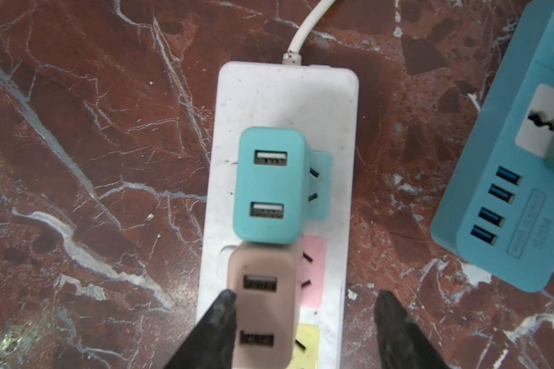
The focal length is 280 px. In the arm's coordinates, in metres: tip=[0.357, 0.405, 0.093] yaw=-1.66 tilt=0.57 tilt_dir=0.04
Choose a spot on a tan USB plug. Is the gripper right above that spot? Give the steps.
Tan USB plug: pixel (262, 318)
Going straight down, the gripper lands at: (300, 296)
Offset right in the picture: about -0.013 m
Offset up in the picture: about -0.006 m
Picture right, in the arm's axes = (cos(yaw), sin(yaw)) = (cos(-1.66), sin(-1.66)) = (-0.089, -0.996)
Picture up, in the arm's axes = (-sin(yaw), cos(yaw)) = (0.996, -0.089)
Move = offset right * picture right + offset up * picture up = -0.013 * (-0.089, -0.996) + (-0.006) * (0.996, -0.089) = (-0.005, 0.013) m
Target = tip + move = (0.357, 0.405) + (-0.005, 0.013) = (0.352, 0.418) m
Length of the move = sqrt((-0.005)^2 + 0.013^2) = 0.014 m
Lined up (within 0.02 m)? 0.014 < 0.02, so yes
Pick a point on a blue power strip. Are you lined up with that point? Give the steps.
Blue power strip: pixel (514, 196)
Going straight down, the gripper lands at: (300, 296)
Offset right in the picture: about 0.107 m
Offset up in the picture: about 0.031 m
Picture right, in the arm's axes = (cos(yaw), sin(yaw)) = (cos(-1.66), sin(-1.66)) = (-0.089, -0.996)
Picture up, in the arm's axes = (-sin(yaw), cos(yaw)) = (0.996, -0.089)
Move = offset right * picture right + offset up * picture up = 0.107 * (-0.089, -0.996) + 0.031 * (0.996, -0.089) = (0.021, -0.109) m
Target = tip + move = (0.357, 0.405) + (0.021, -0.109) = (0.378, 0.296) m
Length of the move = sqrt(0.021^2 + (-0.109)^2) = 0.111 m
Lined up (within 0.02 m)? 0.111 >= 0.02, so no
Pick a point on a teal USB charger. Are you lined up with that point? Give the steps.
Teal USB charger: pixel (268, 187)
Going straight down, the gripper lands at: (300, 296)
Offset right in the picture: about -0.011 m
Offset up in the picture: about 0.037 m
Picture right, in the arm's axes = (cos(yaw), sin(yaw)) = (cos(-1.66), sin(-1.66)) = (-0.089, -0.996)
Picture up, in the arm's axes = (-sin(yaw), cos(yaw)) = (0.996, -0.089)
Move = offset right * picture right + offset up * picture up = -0.011 * (-0.089, -0.996) + 0.037 * (0.996, -0.089) = (0.038, 0.008) m
Target = tip + move = (0.357, 0.405) + (0.038, 0.008) = (0.395, 0.413) m
Length of the move = sqrt(0.038^2 + 0.008^2) = 0.039 m
Lined up (within 0.02 m)? 0.039 >= 0.02, so no
